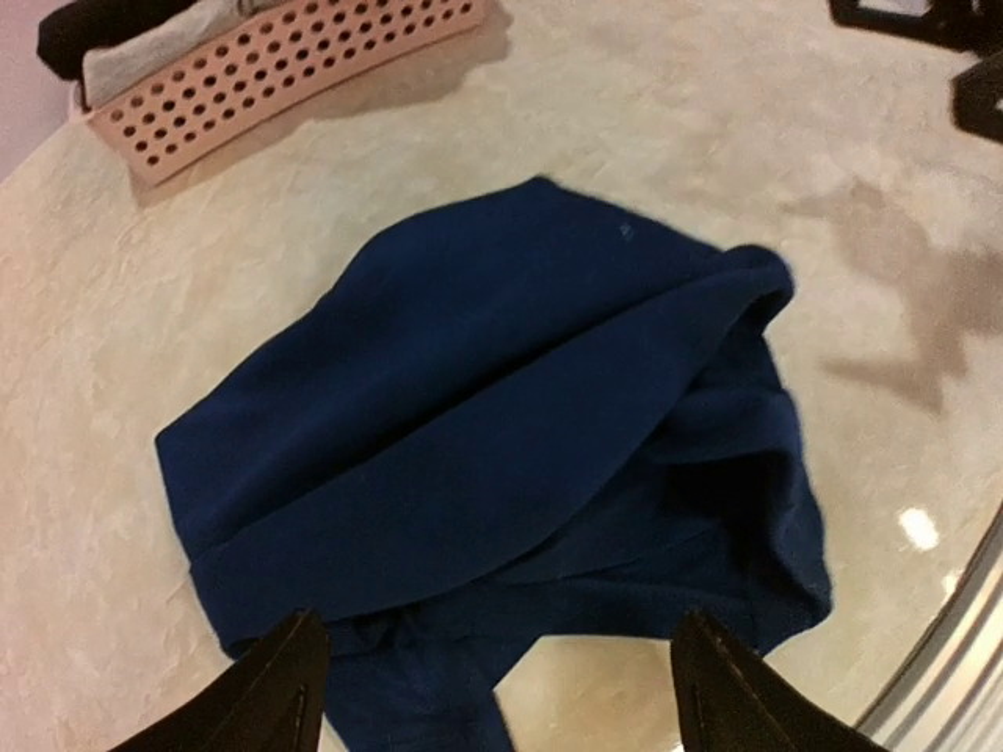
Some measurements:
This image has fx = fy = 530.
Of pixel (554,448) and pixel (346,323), pixel (554,448) is higher.
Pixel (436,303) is 0.072 m above the table.
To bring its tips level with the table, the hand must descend 0.127 m.
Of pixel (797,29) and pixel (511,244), pixel (797,29) is lower.
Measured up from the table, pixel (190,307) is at 0.000 m.
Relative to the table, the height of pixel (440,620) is 0.017 m.
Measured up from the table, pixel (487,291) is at 0.080 m.
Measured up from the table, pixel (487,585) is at 0.024 m.
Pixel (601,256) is 0.084 m above the table.
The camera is 0.232 m above the table.
